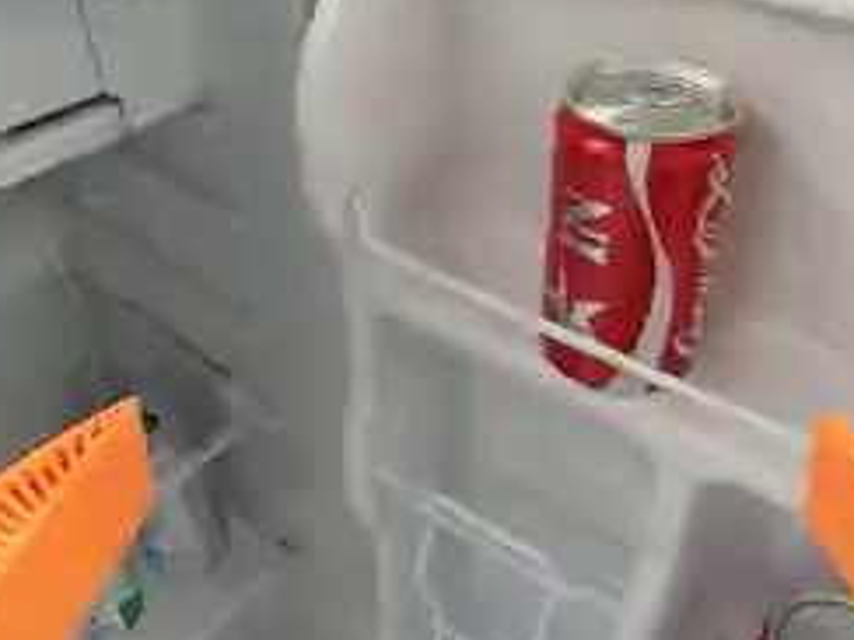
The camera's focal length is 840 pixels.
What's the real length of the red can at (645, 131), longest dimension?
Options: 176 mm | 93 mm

93 mm

